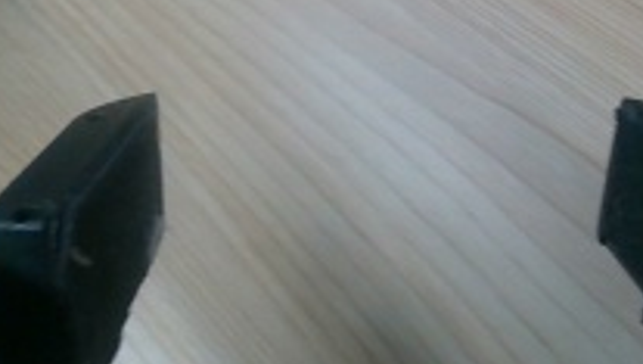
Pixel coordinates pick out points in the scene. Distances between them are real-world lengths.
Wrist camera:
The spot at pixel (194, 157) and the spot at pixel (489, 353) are 8.7 centimeters apart.
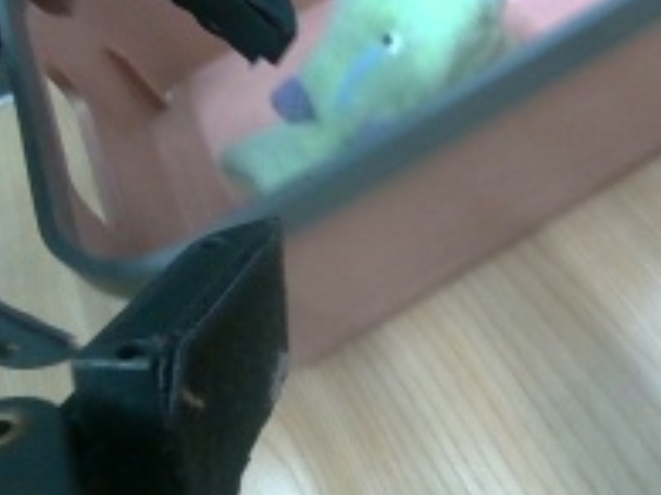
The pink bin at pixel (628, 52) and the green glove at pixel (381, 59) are 9.2 centimeters apart.
